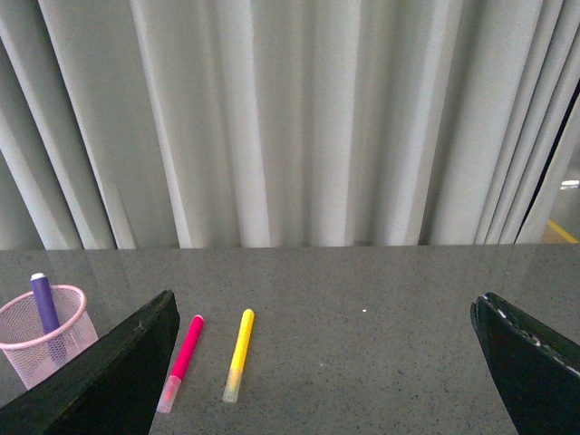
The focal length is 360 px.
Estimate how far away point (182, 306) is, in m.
0.53
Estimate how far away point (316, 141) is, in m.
0.60
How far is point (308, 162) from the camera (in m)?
0.63
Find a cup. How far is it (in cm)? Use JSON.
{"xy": [50, 337], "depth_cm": 34.3}
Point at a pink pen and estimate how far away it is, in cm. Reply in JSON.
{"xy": [183, 362], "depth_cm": 42.1}
